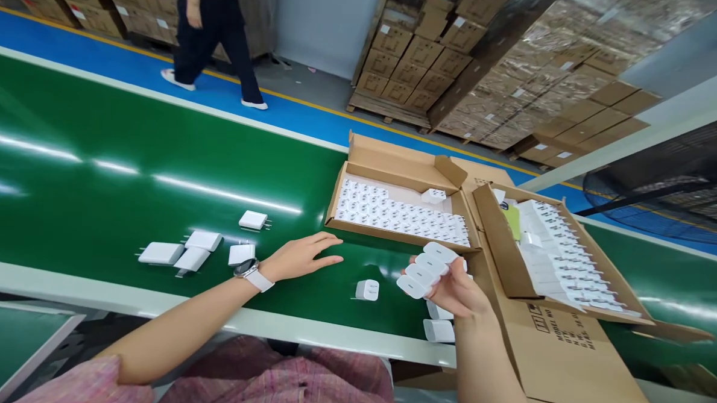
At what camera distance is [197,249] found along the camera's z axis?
302mm

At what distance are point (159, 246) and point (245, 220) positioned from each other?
0.14 metres

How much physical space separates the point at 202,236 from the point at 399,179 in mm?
538

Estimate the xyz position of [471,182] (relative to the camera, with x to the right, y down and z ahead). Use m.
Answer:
(0.372, -0.086, 0.687)

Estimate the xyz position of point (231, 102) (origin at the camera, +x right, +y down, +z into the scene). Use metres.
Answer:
(-1.272, -1.318, 1.808)

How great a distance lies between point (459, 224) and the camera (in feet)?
1.83

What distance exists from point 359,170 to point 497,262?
0.45 metres

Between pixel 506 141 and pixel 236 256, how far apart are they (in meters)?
3.62

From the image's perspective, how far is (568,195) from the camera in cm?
205.3

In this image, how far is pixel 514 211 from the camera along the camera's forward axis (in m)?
0.63

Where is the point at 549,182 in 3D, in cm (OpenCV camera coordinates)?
(63.7, -8.7, 72.2)

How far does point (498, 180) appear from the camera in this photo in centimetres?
75.7

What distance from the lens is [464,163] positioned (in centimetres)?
74.2

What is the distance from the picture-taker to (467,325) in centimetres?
30.1

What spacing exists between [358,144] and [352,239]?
0.43 m

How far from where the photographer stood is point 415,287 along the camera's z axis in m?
0.30

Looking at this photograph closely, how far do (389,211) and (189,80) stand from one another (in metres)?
2.51

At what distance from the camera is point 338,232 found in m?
0.45
